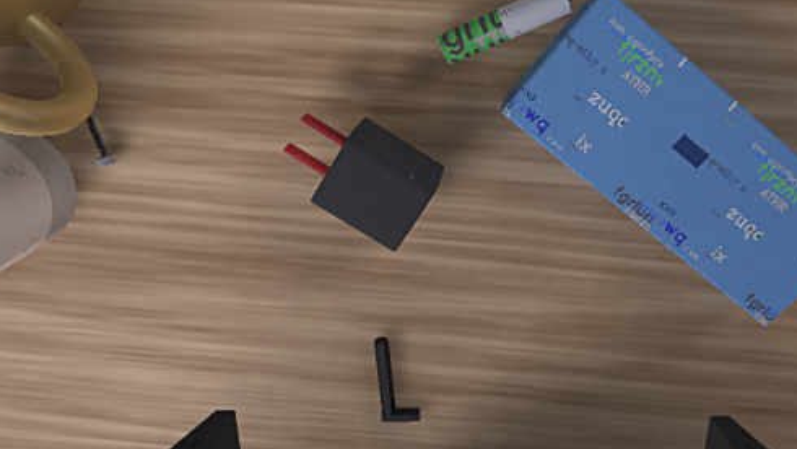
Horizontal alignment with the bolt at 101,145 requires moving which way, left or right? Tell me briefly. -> The answer is left.
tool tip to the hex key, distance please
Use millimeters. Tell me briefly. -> Estimated at 147mm.
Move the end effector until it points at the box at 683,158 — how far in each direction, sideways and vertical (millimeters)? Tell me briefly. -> I'd say 68mm to the right and 26mm up.
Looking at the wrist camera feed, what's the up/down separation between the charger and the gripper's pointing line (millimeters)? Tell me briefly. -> Offset is 18mm up.
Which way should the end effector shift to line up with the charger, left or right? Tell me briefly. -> Going by the photo, left.
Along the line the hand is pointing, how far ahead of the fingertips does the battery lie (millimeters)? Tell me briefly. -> Around 118mm forward.
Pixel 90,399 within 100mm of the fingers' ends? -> no
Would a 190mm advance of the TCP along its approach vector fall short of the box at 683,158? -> no
